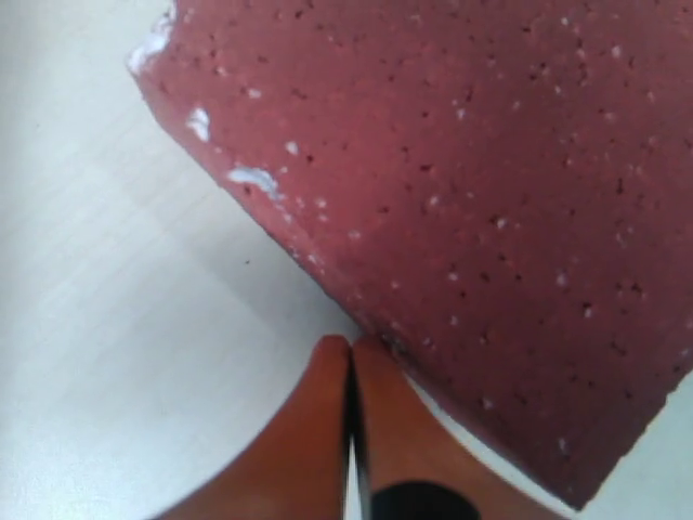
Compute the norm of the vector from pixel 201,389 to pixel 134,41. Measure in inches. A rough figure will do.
4
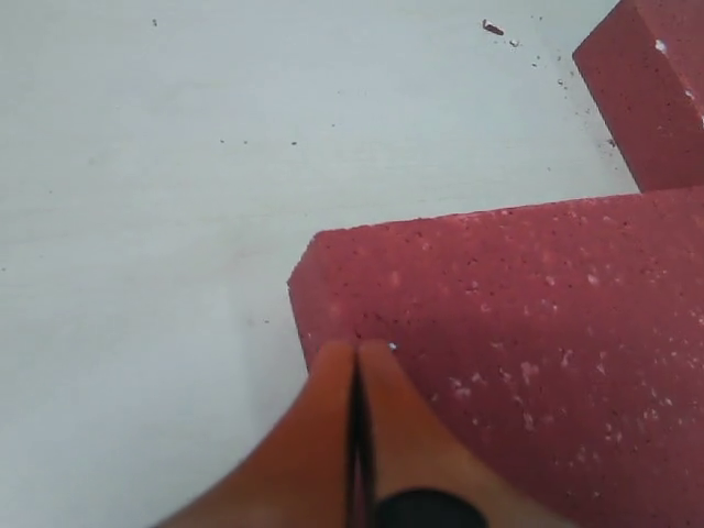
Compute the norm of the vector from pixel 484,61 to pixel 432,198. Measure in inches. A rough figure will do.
4
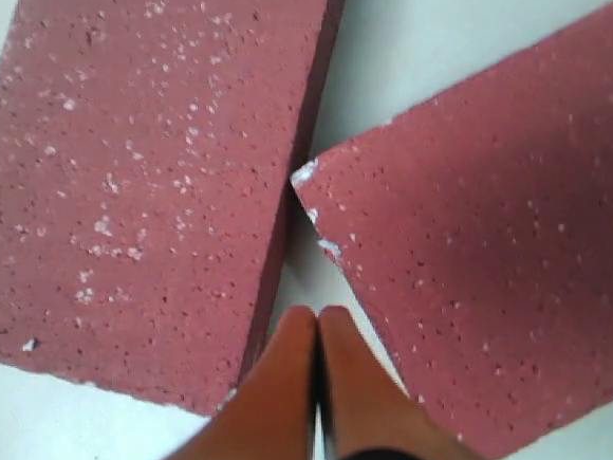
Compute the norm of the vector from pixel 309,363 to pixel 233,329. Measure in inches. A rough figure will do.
4
